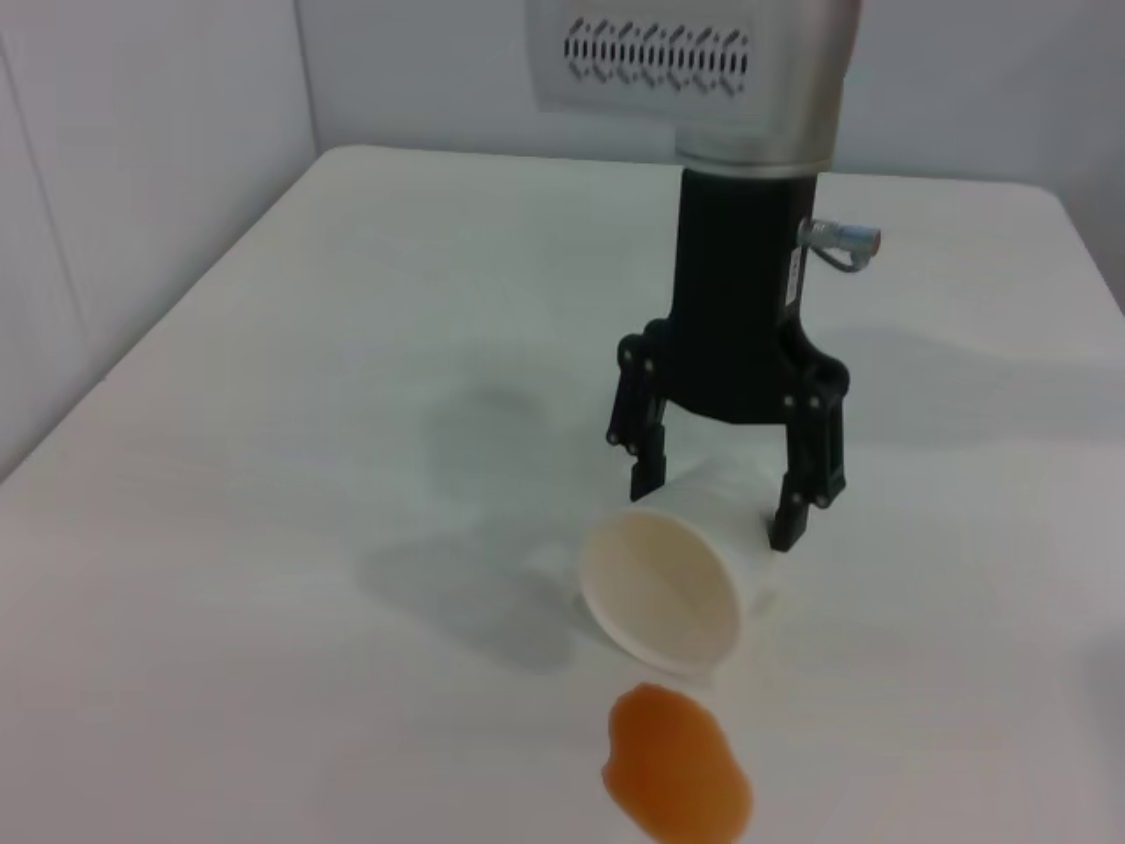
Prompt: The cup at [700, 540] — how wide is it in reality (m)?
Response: 0.077 metres

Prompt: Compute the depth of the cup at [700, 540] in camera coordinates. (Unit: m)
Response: 0.395 metres

